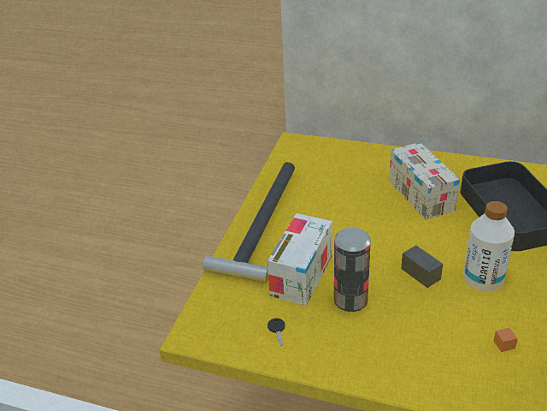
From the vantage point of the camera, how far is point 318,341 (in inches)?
41.03

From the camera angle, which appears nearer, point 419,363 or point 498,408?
point 498,408

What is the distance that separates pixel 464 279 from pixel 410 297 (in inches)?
3.84

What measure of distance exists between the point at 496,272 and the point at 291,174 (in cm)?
44.7

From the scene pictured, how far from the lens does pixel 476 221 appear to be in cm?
107.3

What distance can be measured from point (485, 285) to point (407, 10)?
550 mm

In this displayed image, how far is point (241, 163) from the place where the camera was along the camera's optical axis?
2675 mm

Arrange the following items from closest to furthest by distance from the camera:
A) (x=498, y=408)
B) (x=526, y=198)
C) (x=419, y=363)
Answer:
1. (x=498, y=408)
2. (x=419, y=363)
3. (x=526, y=198)

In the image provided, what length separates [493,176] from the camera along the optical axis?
4.353 ft

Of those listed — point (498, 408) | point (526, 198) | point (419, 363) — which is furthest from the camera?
point (526, 198)

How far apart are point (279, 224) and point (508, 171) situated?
448 mm

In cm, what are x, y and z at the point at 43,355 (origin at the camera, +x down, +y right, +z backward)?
(42.8, -65.8, -196.0)

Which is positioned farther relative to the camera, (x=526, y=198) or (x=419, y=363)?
(x=526, y=198)

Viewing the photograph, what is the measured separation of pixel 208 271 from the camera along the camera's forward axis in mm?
1166

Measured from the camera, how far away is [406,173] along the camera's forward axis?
4.177ft

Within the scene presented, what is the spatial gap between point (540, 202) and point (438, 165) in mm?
197

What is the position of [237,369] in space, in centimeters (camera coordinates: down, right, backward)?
(23.9, -5.3, -101.1)

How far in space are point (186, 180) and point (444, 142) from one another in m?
1.33

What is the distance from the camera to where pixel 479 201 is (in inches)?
48.88

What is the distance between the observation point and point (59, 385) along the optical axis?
6.147ft

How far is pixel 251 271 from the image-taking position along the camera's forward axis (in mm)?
1134

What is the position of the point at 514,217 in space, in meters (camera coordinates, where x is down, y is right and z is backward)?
(0.020, 0.426, -1.244)
